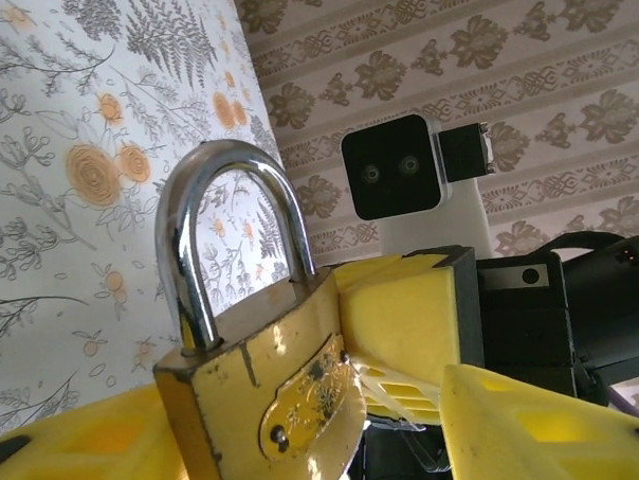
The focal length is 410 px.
How far is the brass padlock at (256, 389) from me, looking through this camera?
A: 69 mm
B: 33 mm
A

Estimate depth: the surface at (508, 213).
A: 402 mm
B: 840 mm
C: 581 mm
D: 1214 mm
C

The surface at (349, 45) or the surface at (65, 163), farther from camera?
A: the surface at (65, 163)
B: the surface at (349, 45)
B

Next: the surface at (493, 427) or the surface at (201, 13), which is closer to the camera?
A: the surface at (493, 427)
B: the surface at (201, 13)
A

Looking at this photo, what's the depth of the surface at (3, 11)?
A: 60 mm
B: 114 mm
C: 415 mm
D: 218 mm
D

Give me the direct distance from the brass padlock at (256, 389) to the surface at (349, 45).
A: 376 mm
B: 240 mm
C: 590 mm
D: 926 mm
C

Looking at this photo, what's the depth of the surface at (225, 341)?
A: 70 mm
B: 151 mm
A

